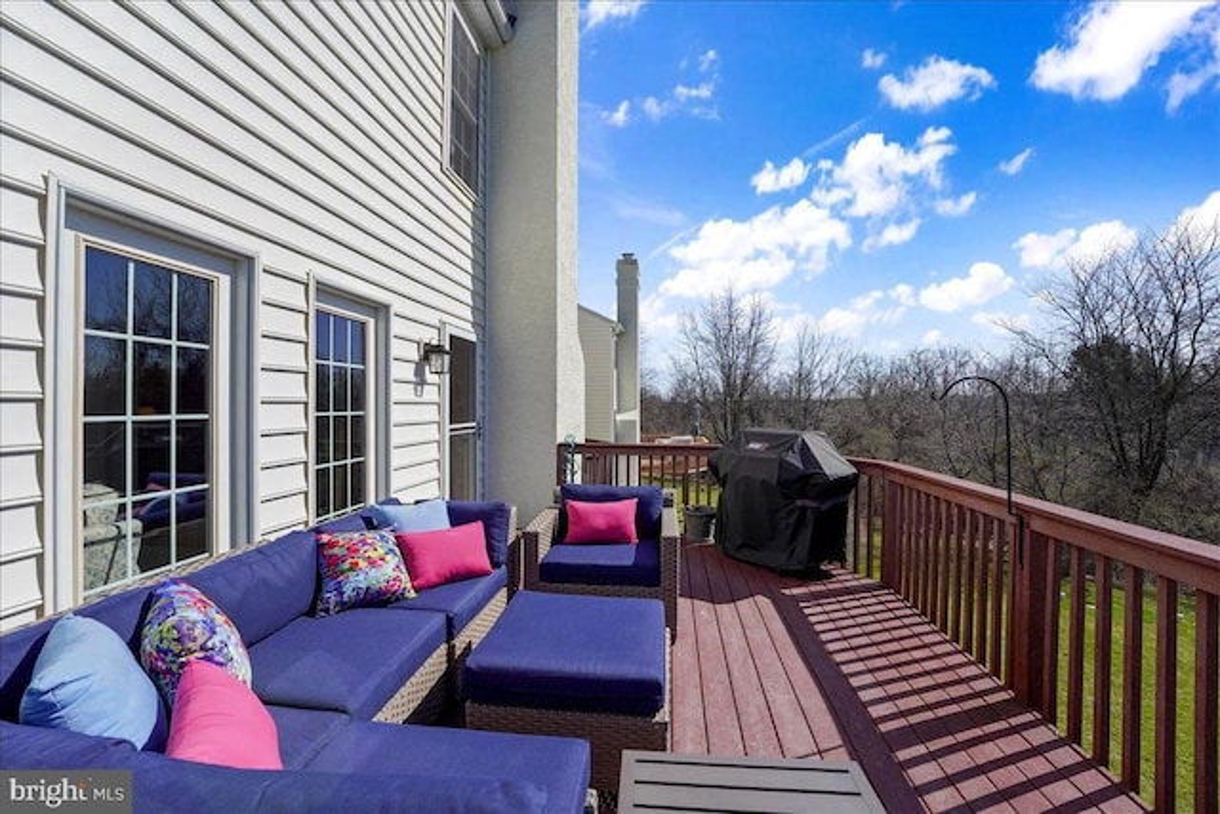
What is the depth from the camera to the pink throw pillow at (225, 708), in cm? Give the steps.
Opposite edges: (168, 734), (278, 734)
True size across the line of sight: about 24.7 cm
Size in the image = 278 - 168 = 110 px
Focal length: about 550 px
Distance = focal length * true size / size in the image = 550 * 24.7 / 110 = 123.5 cm
